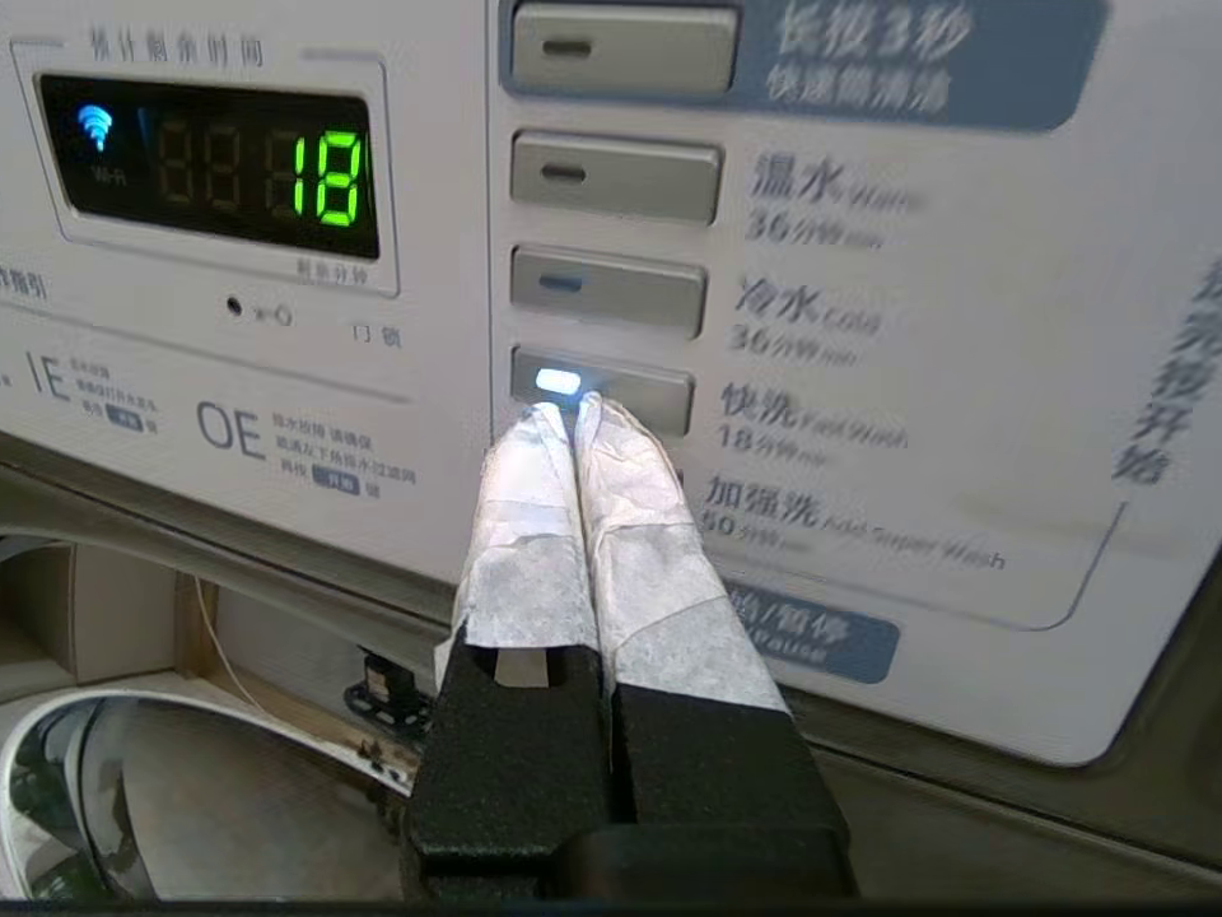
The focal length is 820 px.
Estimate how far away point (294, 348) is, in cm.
15.7
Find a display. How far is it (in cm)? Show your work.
Location: (220, 161)
Opposite edges: (203, 231), (214, 85)
Size in pixels = √((214 − 203)² + (231 − 85)²) = 146 px
Actual size ≈ 2.6 cm
Distance from the camera = focal length × actual size ÷ size in pixels = 820 × 2.6 ÷ 146 = 14.6 cm
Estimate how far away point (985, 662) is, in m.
0.13
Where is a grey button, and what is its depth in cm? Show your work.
Location: (593, 284)
Opposite edges: (512, 276), (702, 303)
Size in pixels = √((702 − 512)² + (303 − 276)²) = 192 px
Actual size ≈ 3.0 cm
Distance from the camera = focal length × actual size ÷ size in pixels = 820 × 3.0 ÷ 192 = 12.8 cm
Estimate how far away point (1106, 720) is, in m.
0.13
